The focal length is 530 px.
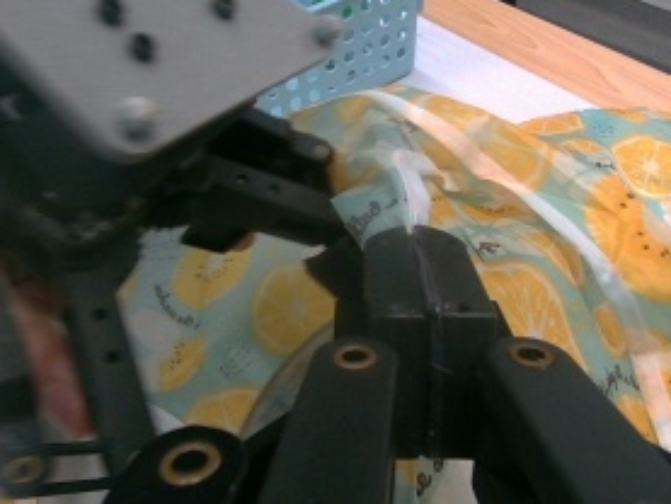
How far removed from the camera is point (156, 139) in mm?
71

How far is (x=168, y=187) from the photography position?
0.435 feet

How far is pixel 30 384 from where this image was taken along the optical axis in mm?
91

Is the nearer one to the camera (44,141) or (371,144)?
(44,141)

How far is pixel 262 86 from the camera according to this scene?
0.082 m

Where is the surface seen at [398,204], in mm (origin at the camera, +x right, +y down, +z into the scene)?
(18, -14, 150)

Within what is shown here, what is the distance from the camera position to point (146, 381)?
0.249 m

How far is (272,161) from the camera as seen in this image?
17.3 centimetres

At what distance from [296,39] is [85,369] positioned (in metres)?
0.069

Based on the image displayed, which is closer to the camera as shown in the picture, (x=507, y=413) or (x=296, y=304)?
(x=507, y=413)

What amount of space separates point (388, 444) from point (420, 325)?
0.033 meters

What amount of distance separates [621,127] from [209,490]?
0.333 metres

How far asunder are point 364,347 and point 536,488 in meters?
0.034

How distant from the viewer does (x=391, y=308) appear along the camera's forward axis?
0.102 meters

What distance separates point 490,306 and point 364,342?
0.027 meters

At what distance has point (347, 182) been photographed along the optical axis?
174 millimetres

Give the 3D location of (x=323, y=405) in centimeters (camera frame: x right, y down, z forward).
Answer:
(-0.2, 2.3, 7.8)

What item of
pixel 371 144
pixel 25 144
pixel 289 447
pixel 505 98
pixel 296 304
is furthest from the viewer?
pixel 505 98

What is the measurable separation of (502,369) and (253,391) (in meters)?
0.174

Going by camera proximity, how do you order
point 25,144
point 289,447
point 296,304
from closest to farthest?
point 289,447, point 25,144, point 296,304

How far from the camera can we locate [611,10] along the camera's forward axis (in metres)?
1.575

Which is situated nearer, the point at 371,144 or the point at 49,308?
the point at 49,308

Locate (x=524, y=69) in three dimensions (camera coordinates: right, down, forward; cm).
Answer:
(15.4, -14.9, 41.7)
